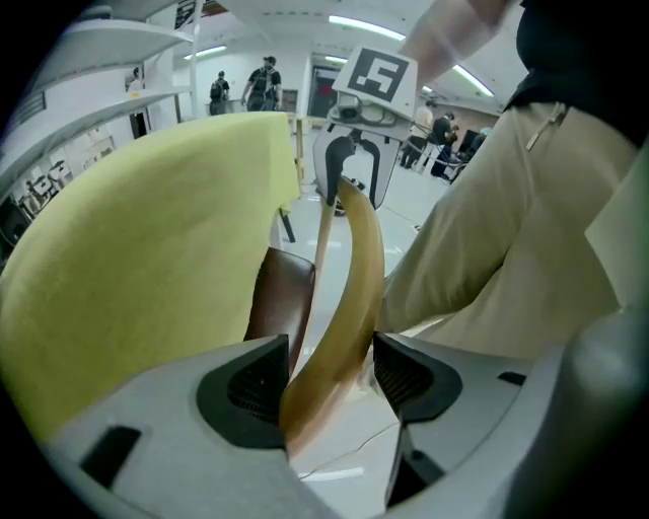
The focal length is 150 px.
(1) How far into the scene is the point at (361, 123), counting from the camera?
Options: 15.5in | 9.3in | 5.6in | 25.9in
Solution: 5.6in
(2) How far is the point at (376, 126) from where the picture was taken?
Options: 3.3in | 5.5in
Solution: 5.5in
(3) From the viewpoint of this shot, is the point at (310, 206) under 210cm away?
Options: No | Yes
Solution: Yes
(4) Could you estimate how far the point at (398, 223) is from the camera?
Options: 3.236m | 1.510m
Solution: 1.510m
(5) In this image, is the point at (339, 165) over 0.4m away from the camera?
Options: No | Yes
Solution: No
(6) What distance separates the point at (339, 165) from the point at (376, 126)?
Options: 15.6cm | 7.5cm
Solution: 7.5cm
